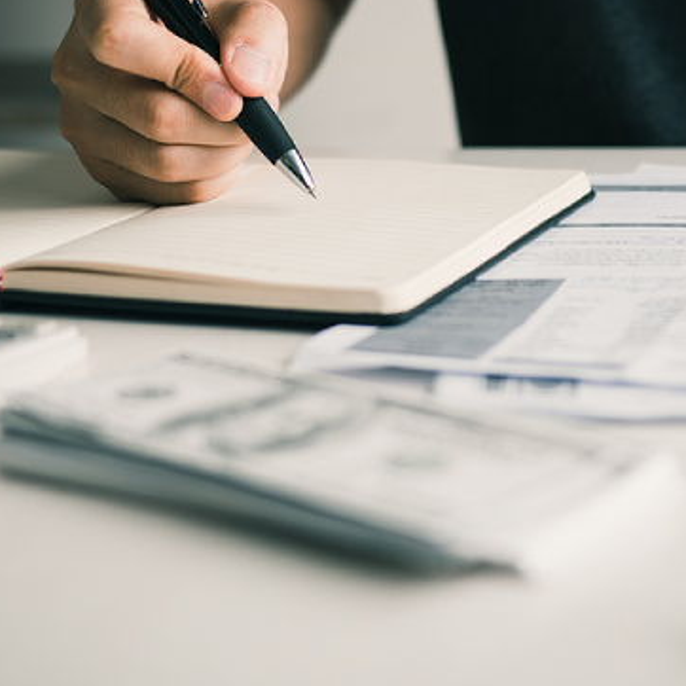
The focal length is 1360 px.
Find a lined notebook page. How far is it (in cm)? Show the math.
Position in the image: (338, 228)
Endpoints: (31, 262), (588, 188)
Span in pixels = √((588 - 31)² + (262 - 188)²) = 562 px
Real span ≈ 20.6 cm
Depth = focal length × real span / span in pixels = 1360 × 20.6 / 562 = 49.9 cm
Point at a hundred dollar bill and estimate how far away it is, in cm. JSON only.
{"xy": [340, 465], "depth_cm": 31.9}
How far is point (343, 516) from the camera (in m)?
0.303
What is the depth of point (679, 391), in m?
0.374
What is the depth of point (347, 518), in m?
0.303
